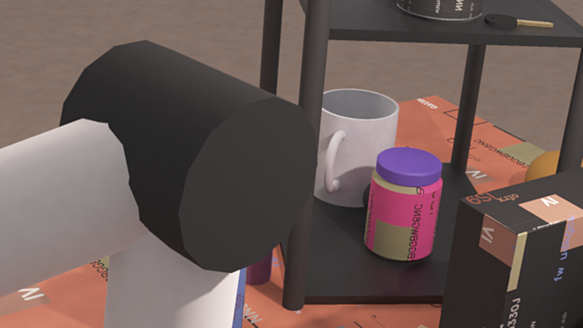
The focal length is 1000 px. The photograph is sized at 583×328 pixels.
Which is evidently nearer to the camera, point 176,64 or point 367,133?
point 176,64

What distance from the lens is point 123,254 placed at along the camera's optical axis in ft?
1.52

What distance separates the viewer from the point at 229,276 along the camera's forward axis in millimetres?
474

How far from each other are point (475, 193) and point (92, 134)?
761 millimetres

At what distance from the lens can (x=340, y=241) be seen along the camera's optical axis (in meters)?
1.02

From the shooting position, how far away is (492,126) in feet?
4.44

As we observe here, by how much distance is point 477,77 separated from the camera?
3.797ft

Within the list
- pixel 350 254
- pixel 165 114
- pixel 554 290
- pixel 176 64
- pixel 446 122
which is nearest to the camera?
pixel 165 114

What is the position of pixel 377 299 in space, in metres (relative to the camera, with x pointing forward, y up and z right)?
(0.932, -0.126, 0.080)

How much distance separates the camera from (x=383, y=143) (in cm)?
106.7

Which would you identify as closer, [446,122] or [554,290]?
[554,290]

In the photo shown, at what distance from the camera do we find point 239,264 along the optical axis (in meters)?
0.45

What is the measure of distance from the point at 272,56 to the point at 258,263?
27.7cm

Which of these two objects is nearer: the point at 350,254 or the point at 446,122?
the point at 350,254

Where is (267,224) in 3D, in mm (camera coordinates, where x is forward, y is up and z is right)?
(458, -27, -11)

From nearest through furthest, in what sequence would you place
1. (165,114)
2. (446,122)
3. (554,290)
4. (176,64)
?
(165,114) < (176,64) < (554,290) < (446,122)

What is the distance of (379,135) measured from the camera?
1058mm

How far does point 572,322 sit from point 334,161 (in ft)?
1.26

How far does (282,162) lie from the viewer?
1.477 feet

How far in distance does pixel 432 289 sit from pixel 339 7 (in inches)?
11.08

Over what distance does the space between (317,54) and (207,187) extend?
15.94 inches

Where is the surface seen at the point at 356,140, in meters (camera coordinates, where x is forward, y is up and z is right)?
(1.054, 0.025, 0.068)
